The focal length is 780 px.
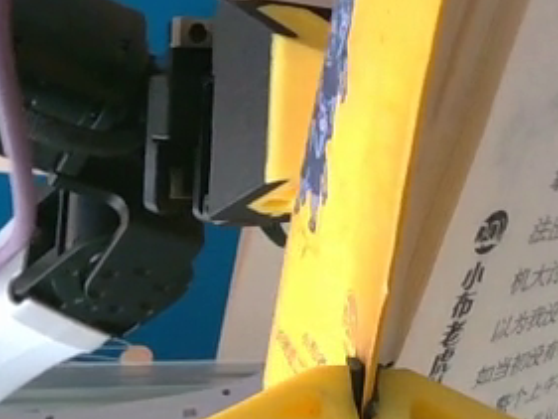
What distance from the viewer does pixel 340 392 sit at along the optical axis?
3.33 inches

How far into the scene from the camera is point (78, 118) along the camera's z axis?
0.291 meters

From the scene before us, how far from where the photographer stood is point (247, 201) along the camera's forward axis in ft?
0.653

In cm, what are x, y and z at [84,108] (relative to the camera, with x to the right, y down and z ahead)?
(-7.0, -3.7, 28.9)

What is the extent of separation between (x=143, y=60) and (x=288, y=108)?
130 mm

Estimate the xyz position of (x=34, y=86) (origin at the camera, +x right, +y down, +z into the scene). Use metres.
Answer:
(-0.085, -0.044, 0.280)

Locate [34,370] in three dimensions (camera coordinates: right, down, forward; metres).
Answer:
(-0.116, 0.076, 0.397)

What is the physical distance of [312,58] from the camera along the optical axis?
17.9 centimetres

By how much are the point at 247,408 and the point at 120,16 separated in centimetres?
23.7

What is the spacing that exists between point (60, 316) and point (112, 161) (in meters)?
0.084

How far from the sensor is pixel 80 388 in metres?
0.761

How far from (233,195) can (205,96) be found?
1.87 inches

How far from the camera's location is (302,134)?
180 mm

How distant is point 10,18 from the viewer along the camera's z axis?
0.887ft

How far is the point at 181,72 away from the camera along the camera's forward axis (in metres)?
0.235

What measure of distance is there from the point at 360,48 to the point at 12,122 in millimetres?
214

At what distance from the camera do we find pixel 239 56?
19.8 cm

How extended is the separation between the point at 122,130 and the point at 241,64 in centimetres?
11.3
